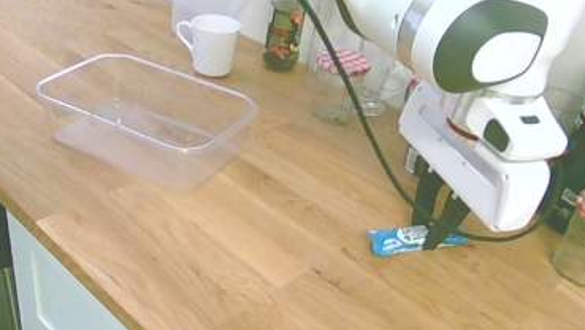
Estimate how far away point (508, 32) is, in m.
0.48
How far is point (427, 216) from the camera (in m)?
0.74
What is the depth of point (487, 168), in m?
0.61
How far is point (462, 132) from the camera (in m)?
0.62
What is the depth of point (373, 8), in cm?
55.0
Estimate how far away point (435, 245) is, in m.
0.71
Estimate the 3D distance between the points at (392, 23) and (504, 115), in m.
0.14
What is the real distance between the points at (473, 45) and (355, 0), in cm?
12.3
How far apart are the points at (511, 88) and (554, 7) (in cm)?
7.8
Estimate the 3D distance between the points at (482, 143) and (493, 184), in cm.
4.2
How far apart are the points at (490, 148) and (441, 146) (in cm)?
8.4
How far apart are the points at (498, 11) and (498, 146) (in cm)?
14.0
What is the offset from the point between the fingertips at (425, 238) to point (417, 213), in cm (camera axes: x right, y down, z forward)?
-1.2, -3.0, -0.8
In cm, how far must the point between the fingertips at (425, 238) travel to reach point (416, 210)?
3.7
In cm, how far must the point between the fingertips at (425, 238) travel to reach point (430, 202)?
4.6
